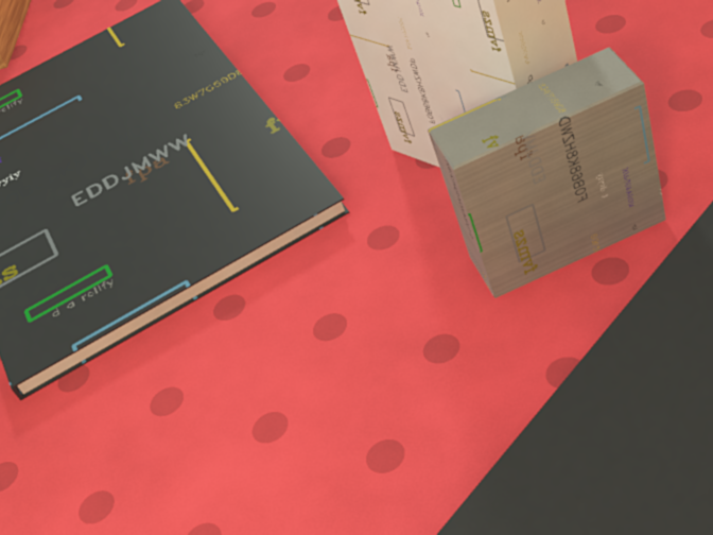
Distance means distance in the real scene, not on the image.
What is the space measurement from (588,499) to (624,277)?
128mm

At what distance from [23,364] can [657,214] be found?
0.918 ft

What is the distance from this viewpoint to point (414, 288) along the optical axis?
50.0 cm

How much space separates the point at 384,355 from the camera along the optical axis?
47.9 cm

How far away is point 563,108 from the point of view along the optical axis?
0.437 m

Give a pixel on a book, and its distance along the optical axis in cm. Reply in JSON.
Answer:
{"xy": [118, 190], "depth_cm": 59.5}

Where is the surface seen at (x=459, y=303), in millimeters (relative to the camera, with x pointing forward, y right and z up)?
(486, 43, -15)

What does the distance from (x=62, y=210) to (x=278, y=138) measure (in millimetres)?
115

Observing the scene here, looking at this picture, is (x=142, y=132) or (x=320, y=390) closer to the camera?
(x=320, y=390)

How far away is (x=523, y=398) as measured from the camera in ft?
1.454

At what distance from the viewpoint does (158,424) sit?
0.490m

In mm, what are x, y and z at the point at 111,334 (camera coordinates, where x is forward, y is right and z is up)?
(528, -108, -30)

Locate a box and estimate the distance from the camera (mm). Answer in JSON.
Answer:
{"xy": [552, 171], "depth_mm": 448}

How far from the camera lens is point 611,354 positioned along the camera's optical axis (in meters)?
0.402

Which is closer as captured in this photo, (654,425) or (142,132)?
(654,425)

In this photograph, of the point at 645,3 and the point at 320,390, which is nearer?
the point at 320,390

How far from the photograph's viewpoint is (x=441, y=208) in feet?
1.736

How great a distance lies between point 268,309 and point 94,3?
12.99 inches

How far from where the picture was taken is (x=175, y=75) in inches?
25.70
